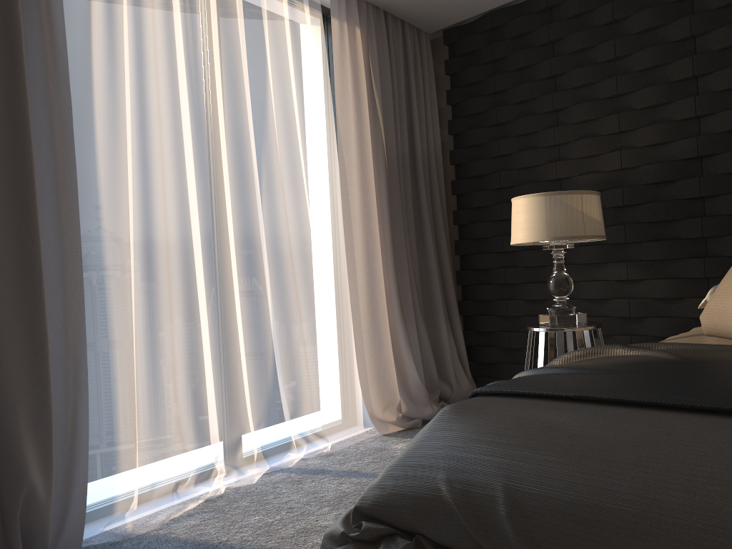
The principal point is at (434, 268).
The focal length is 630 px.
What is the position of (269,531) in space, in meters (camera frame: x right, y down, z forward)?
(-0.59, 0.94, 2.26)

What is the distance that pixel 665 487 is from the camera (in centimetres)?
108

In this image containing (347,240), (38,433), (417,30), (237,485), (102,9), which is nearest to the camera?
(38,433)

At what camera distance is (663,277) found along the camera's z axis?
327cm

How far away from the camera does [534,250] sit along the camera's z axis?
12.3 ft

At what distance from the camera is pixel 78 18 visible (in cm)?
228

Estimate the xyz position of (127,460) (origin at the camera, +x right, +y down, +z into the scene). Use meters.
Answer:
(-1.15, 0.71, 2.34)

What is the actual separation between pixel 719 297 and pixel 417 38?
2.87 m

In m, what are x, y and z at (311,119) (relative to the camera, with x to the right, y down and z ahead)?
(-0.65, -0.78, 3.29)

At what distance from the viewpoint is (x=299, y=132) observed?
10.5 ft

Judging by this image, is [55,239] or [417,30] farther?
[417,30]

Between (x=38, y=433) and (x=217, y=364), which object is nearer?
(x=38, y=433)

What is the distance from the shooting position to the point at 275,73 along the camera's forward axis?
3.12 metres

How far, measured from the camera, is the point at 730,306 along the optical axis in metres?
2.00

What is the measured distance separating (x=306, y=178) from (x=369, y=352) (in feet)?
3.38

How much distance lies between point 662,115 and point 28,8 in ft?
9.11

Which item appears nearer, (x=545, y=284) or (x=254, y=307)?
(x=254, y=307)

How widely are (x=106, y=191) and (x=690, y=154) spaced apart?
2625mm

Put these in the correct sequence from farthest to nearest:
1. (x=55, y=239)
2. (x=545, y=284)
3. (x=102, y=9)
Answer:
(x=545, y=284)
(x=102, y=9)
(x=55, y=239)

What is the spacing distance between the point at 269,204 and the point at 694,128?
2.14m

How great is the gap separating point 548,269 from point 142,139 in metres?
2.25

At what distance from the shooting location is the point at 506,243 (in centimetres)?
388

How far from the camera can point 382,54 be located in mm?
3783
